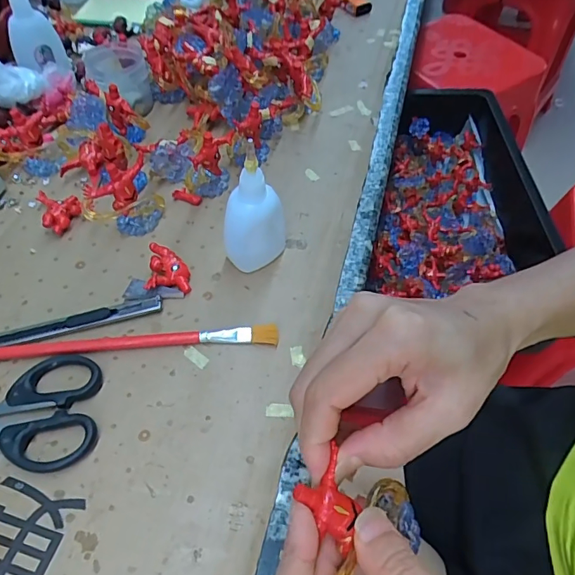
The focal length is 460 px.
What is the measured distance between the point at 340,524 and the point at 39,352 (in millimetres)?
215

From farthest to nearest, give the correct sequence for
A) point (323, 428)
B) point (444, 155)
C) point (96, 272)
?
1. point (444, 155)
2. point (96, 272)
3. point (323, 428)

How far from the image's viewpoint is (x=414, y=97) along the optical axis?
743 mm

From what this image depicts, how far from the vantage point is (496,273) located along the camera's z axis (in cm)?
59.2

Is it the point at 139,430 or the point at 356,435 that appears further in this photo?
the point at 139,430

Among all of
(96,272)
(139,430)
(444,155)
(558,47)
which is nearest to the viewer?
(139,430)

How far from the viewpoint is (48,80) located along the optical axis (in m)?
0.431

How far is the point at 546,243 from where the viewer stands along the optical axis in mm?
607

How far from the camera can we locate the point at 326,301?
12.57 inches

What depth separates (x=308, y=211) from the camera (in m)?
0.366

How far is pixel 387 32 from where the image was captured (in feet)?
1.752

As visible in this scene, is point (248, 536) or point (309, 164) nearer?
point (248, 536)

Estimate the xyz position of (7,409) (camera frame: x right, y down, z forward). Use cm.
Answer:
(-16.4, 7.1, 26.7)

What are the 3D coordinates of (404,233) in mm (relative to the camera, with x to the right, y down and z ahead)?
(165, -76, 651)

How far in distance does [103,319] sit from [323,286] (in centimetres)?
15.0

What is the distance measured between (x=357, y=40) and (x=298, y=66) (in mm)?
172

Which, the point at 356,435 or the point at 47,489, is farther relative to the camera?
the point at 47,489

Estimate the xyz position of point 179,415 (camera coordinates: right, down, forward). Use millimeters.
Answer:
(-64, 76, 271)

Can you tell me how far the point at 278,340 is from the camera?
0.298 metres

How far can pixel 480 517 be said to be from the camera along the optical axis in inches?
12.44

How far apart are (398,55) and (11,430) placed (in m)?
0.517

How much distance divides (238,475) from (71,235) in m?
0.224

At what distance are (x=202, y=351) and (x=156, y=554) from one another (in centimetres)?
11.5
